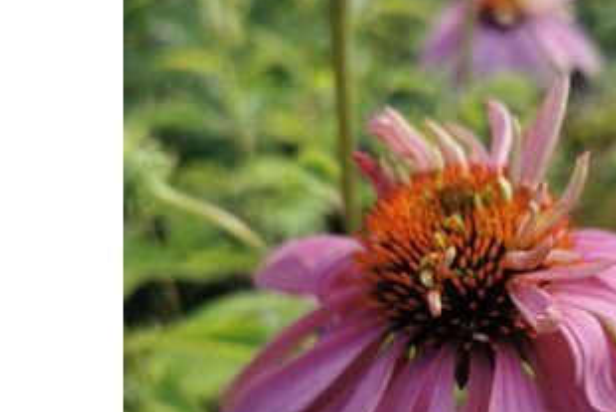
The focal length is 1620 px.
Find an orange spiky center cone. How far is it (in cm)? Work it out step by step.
Location: (456, 253)
Endpoints: (384, 309), (543, 186)
Size in pixels = sqrt((543 - 384)**2 + (309 - 186)**2) = 201 px
True size ~ 2.9 cm
Depth = focal length * true size / size in pixels = 1620 * 2.9 / 201 = 23.4 cm
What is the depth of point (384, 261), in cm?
23.8
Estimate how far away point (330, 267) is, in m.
0.244
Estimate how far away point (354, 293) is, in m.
0.241
